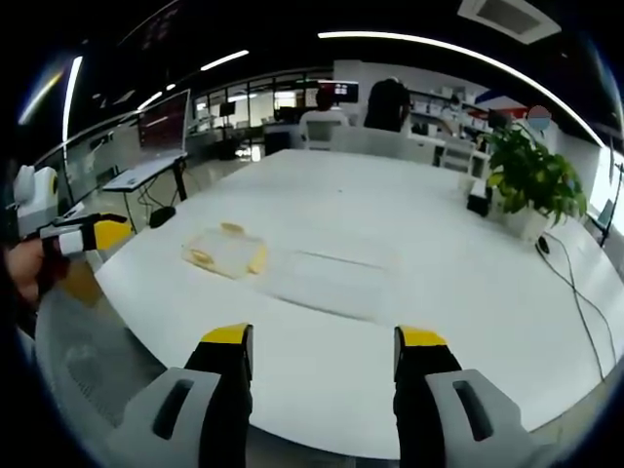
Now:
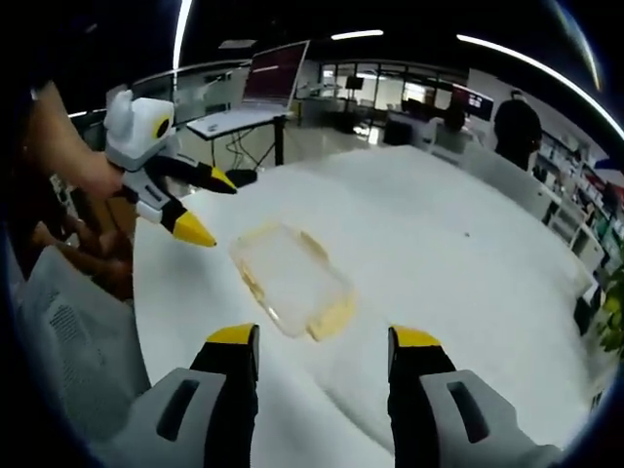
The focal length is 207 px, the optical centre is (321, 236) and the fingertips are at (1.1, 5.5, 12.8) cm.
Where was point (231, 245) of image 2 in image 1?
[179, 252]
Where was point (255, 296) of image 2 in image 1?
[208, 269]
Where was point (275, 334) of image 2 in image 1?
[228, 282]
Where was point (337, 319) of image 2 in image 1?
[263, 259]
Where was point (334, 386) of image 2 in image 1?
[281, 293]
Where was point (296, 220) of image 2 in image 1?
[216, 223]
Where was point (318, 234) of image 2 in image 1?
[233, 224]
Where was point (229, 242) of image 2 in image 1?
[177, 251]
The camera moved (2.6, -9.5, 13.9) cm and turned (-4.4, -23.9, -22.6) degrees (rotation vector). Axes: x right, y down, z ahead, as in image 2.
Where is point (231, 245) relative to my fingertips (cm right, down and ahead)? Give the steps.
Same point in image 1: (179, 252)
Lens distortion: too large to triangulate
Depth ≈ 30.7 cm
Right of the camera ≈ -14.2 cm
Down from the camera ≈ 1.3 cm
From the fingertips = (right, down, depth) - fingertips = (-14.2, 1.3, 30.7) - (1.1, 5.5, 12.8) = (-15.3, -4.2, 17.9) cm
If I closed now, would that point be between the fingertips? no
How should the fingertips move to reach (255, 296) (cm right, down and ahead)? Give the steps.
Same point in image 1: (208, 269)
Lens distortion: too large to triangulate
Depth ≈ 23.7 cm
Right of the camera ≈ -8.0 cm
Down from the camera ≈ 7.3 cm
From the fingertips = (right, down, depth) - fingertips = (-8.0, 7.3, 23.7) - (1.1, 5.5, 12.8) = (-9.1, 1.8, 10.9) cm
If I closed now, would that point be between the fingertips? no
